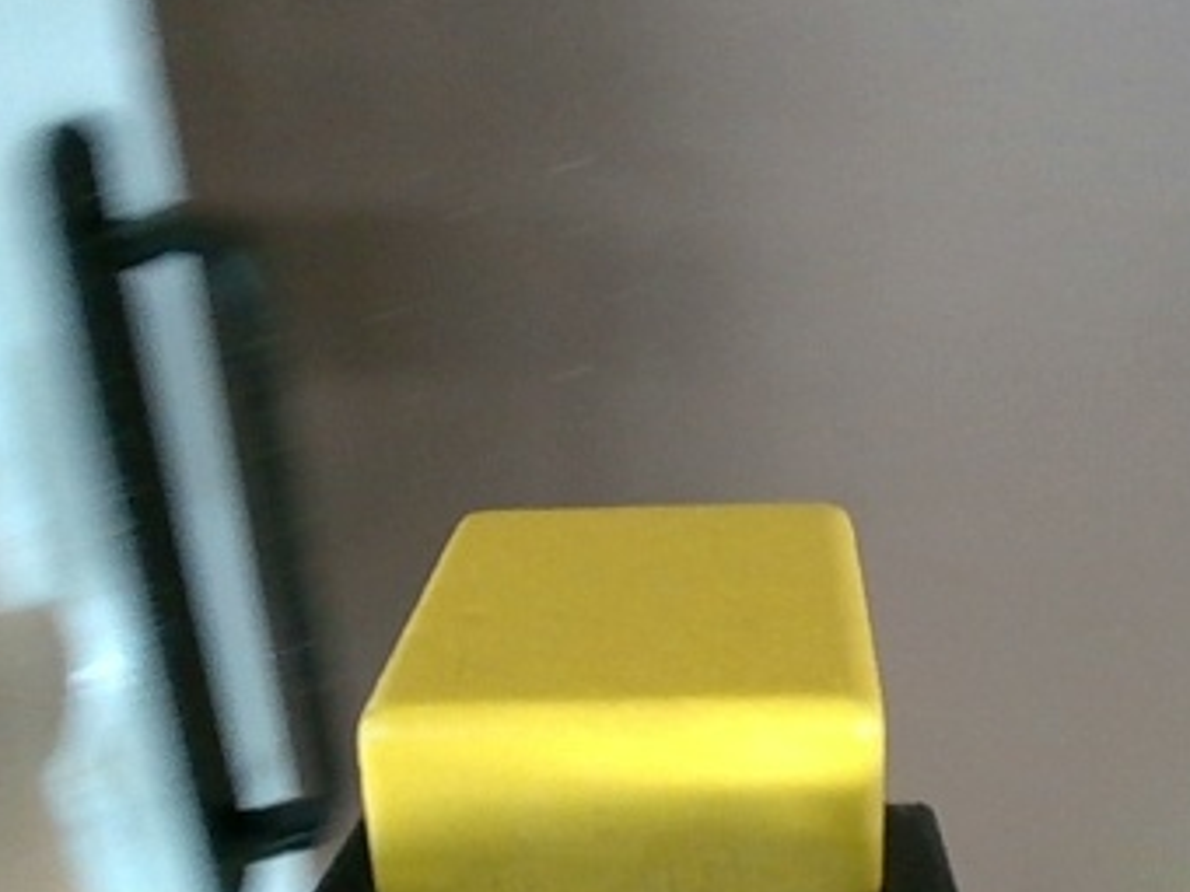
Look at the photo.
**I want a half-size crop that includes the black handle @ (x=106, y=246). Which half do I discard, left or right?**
right

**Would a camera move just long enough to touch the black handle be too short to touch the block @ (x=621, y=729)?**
no

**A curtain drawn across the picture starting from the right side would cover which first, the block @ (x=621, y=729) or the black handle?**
the block

